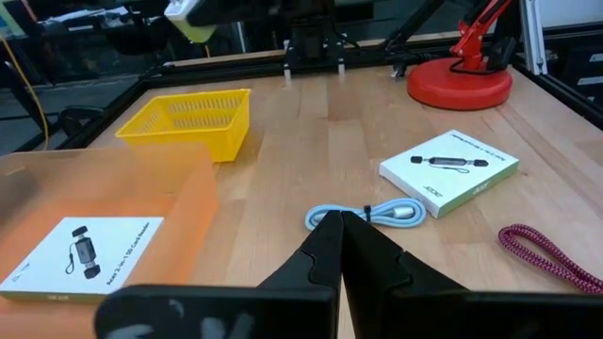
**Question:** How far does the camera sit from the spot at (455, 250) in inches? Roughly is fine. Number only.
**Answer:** 10

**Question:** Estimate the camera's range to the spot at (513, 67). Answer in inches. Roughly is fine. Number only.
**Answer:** 21

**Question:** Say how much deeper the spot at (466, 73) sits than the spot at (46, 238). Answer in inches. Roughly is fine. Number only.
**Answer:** 6

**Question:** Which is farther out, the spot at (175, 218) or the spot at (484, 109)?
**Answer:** spot at (484, 109)

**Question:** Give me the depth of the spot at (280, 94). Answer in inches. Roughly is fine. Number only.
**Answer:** 21

